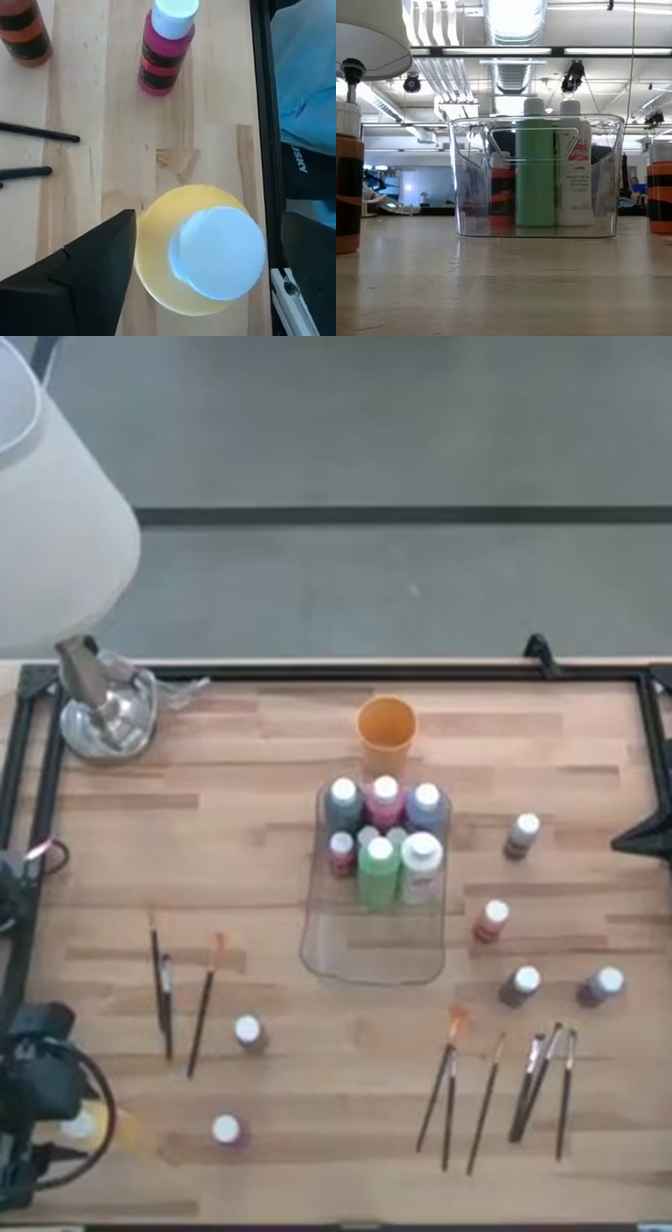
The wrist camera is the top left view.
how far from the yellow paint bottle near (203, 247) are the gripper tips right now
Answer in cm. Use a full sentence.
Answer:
The gap between the jaw tips and the yellow paint bottle near (203, 247) is about 2.6 cm.
